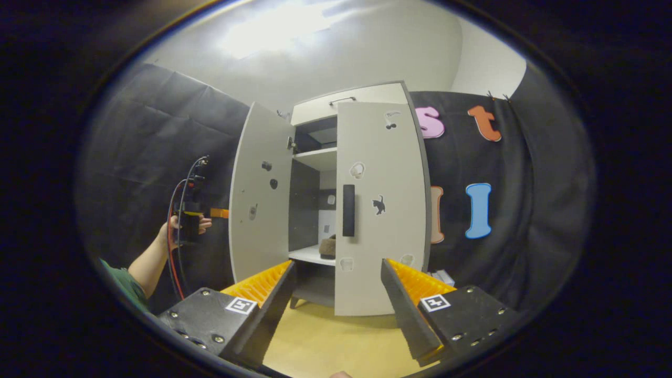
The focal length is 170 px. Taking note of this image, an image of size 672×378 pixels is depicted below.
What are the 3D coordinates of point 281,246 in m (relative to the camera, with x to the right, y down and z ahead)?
(-0.206, 0.221, 0.563)

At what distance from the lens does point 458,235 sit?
67.3 centimetres

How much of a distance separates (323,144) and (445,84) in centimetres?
199.5

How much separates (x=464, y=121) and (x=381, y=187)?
0.780 metres

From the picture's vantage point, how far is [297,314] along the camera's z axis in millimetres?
530

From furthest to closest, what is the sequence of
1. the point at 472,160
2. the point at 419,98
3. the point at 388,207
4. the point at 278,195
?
1. the point at 419,98
2. the point at 472,160
3. the point at 278,195
4. the point at 388,207

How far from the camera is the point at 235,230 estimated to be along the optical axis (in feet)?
1.269

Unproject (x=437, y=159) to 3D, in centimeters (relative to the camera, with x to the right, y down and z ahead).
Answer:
(51.8, -19.9, 74.6)

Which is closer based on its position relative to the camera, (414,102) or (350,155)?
(350,155)

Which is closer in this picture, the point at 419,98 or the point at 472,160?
the point at 472,160

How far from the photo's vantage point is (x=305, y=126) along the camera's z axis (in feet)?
2.285

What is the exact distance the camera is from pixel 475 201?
64.8 centimetres

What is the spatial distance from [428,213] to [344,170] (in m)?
0.288

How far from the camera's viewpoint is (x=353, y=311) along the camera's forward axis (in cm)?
40.9

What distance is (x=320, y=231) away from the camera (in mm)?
853

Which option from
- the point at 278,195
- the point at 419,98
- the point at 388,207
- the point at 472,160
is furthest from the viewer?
the point at 419,98

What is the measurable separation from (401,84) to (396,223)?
0.622 meters

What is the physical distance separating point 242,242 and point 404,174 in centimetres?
51.9

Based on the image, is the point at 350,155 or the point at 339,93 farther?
the point at 339,93

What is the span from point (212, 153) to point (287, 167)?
1.752 ft

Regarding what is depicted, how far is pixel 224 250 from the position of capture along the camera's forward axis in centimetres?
85.5

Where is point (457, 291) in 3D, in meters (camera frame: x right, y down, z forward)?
(0.071, 0.067, 0.064)

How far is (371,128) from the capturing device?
0.493m
